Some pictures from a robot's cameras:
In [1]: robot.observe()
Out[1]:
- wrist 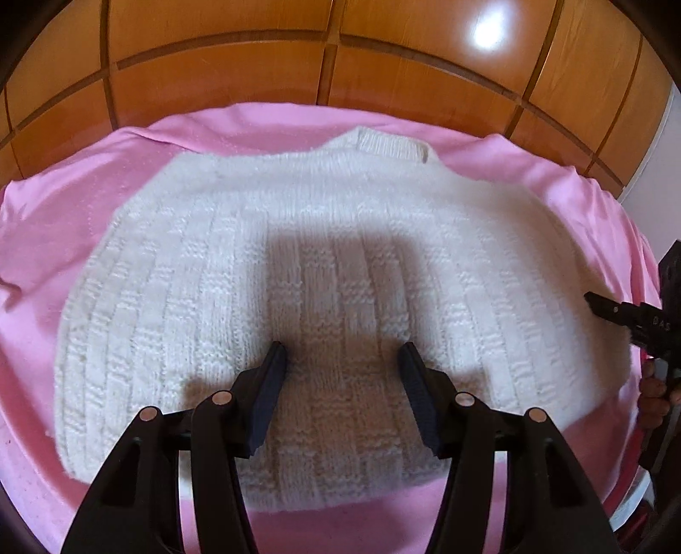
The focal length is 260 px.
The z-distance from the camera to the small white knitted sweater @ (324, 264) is 14 centimetres.
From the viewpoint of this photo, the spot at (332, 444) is 10 centimetres away.
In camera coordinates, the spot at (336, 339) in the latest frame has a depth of 12 centimetres.
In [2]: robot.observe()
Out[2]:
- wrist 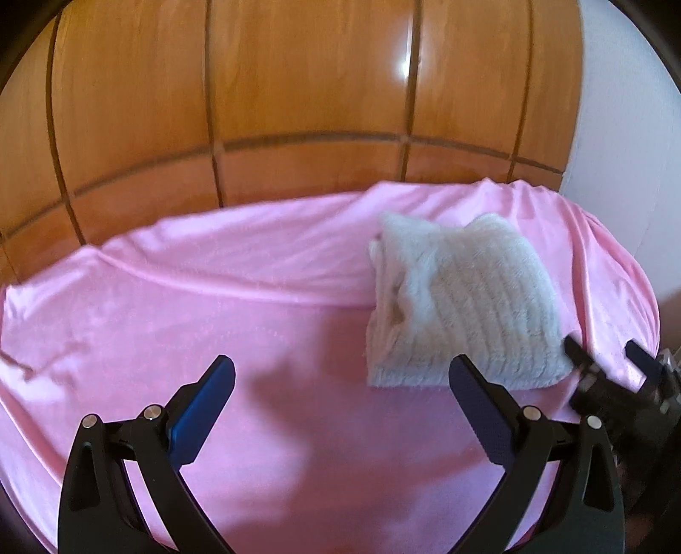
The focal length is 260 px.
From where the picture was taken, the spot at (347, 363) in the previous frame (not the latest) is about 12 centimetres away.
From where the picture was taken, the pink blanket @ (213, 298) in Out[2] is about 29 centimetres away.
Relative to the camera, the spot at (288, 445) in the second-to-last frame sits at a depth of 10 centimetres.
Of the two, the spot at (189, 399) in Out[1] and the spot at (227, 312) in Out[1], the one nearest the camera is the spot at (189, 399) in Out[1].
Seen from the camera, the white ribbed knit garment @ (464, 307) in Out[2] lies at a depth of 21 centimetres.
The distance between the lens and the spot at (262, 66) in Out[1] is 28 centimetres.
